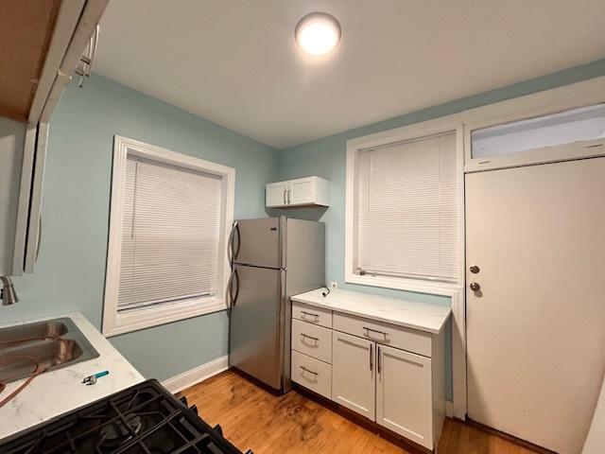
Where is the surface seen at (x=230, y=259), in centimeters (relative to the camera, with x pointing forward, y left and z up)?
(267, 79, -36)

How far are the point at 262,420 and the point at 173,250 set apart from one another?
164 cm

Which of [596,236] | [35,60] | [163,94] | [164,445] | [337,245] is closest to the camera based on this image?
[35,60]

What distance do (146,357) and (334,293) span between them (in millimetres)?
1722

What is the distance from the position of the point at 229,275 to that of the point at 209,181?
105 cm

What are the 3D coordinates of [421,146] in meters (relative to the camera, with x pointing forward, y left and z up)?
(2.29, -1.11, 0.76)

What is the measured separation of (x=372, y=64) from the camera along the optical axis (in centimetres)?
168

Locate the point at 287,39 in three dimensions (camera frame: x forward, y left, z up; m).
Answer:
(1.47, 0.09, 1.14)

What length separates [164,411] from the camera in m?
0.78

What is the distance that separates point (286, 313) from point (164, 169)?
1.77 metres

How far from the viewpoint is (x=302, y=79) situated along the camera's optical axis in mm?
1860

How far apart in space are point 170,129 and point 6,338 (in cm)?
180

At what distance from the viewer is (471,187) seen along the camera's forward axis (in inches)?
77.3

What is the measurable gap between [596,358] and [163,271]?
3.25 m

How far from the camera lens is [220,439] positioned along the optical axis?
0.67 metres

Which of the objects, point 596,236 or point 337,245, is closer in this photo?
point 596,236

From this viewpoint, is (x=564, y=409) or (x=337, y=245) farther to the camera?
(x=337, y=245)

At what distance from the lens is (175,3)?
1268mm

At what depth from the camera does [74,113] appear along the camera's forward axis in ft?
5.60

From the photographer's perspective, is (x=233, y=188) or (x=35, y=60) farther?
(x=233, y=188)

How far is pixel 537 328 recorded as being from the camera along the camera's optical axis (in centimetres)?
168

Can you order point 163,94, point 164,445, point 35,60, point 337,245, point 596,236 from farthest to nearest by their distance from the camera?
point 337,245, point 163,94, point 596,236, point 164,445, point 35,60

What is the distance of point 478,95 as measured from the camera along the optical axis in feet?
6.49
